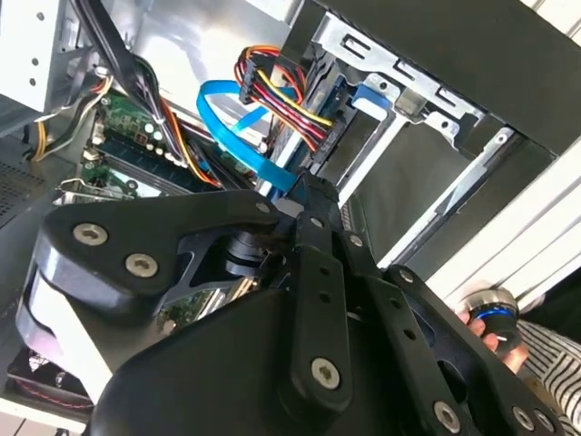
Prompt: Is the point at 459,329 less than 20 cm away from where the picture was taken?
Response: yes

Prompt: How much farther from the viewer is the point at 63,410 than the point at 526,112 (centimeters)? Reply in plain English.
Response: Approximately 17.1 cm.

Prompt: From where the camera stands, is the point at 192,347 or the point at 329,279 closer? Reply in plain English.
Response: The point at 192,347 is nearer the lens.

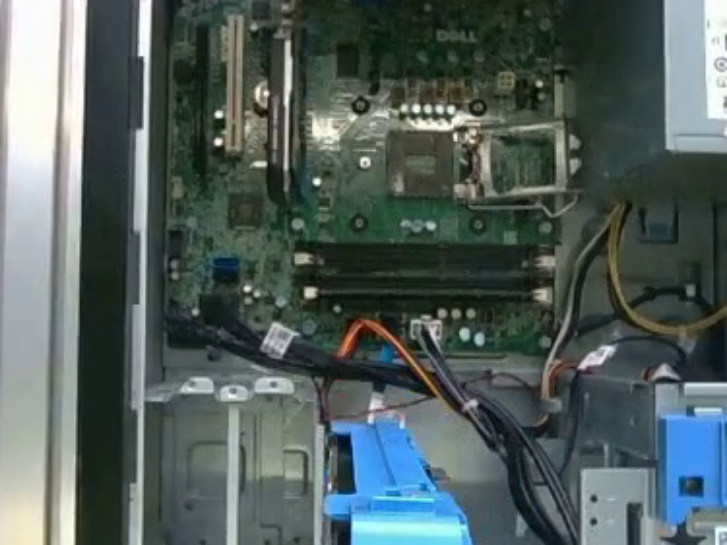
Prompt: Is the point at 53,237 less than 22 cm away from where the picture was taken?
Response: no

Prompt: How much farther from the viewer is the point at 324,130 than the point at 652,452 (centimeters)? Reply in plain English.
Response: Approximately 15.0 cm.

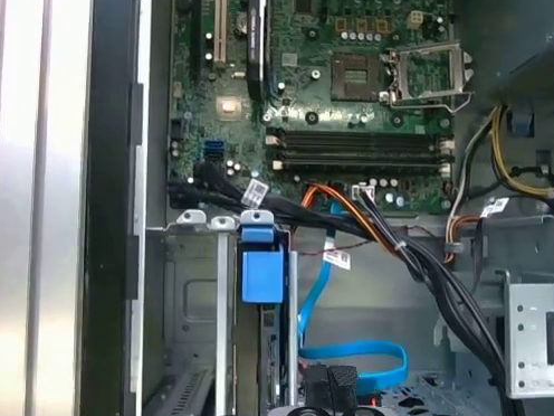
Prompt: Is the point at 479,121 less than 20 cm away from where the picture was taken?
Response: no

